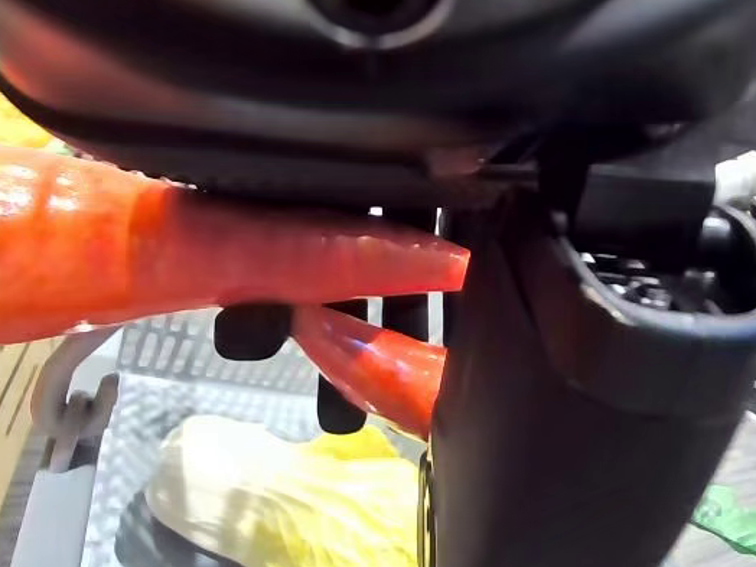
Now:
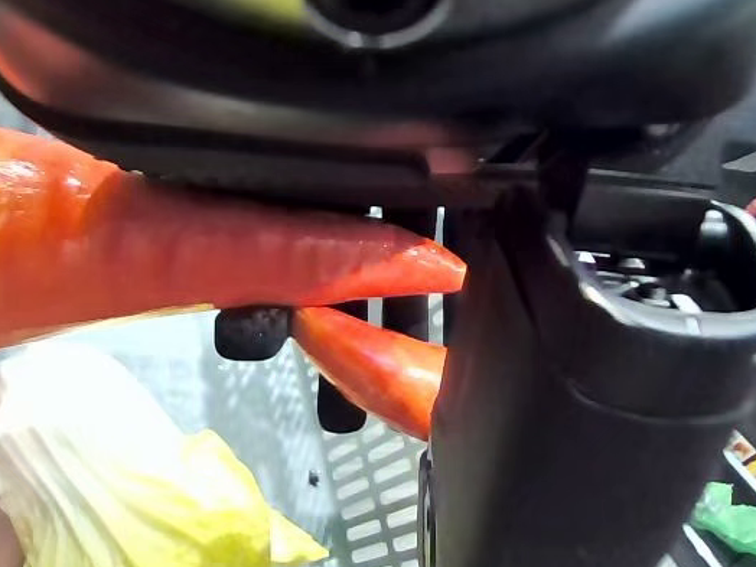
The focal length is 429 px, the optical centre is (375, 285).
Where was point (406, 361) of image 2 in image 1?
moved
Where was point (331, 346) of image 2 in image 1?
moved
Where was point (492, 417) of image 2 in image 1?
on the gripper
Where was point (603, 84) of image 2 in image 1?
on the gripper
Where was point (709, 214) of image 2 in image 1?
on the gripper
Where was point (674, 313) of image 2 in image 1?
on the gripper
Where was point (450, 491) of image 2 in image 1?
on the gripper
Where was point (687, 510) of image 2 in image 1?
on the gripper
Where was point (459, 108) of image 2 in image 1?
on the gripper
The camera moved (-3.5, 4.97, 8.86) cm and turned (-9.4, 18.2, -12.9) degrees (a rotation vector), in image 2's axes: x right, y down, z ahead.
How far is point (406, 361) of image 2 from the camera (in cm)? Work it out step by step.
Match in image 1: it moved, so can't triangulate
Estimated depth ≈ 9.2 cm
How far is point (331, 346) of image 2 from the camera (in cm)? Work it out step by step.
Match in image 1: it moved, so can't triangulate
Estimated depth ≈ 9.3 cm
